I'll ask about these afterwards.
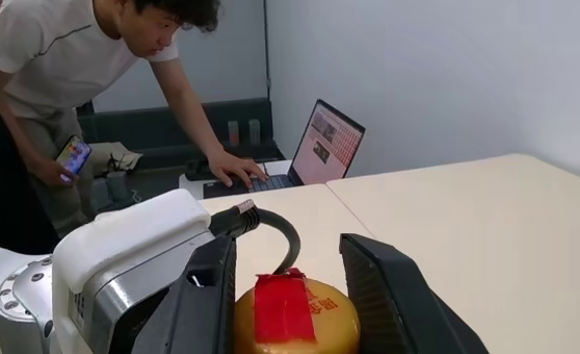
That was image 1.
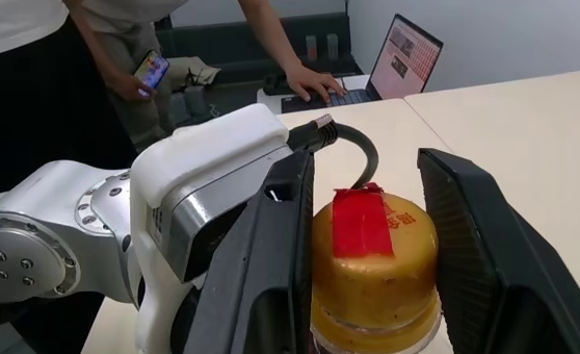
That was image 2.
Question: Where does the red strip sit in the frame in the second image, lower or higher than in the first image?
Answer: Higher.

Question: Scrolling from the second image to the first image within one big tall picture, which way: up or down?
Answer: Up.

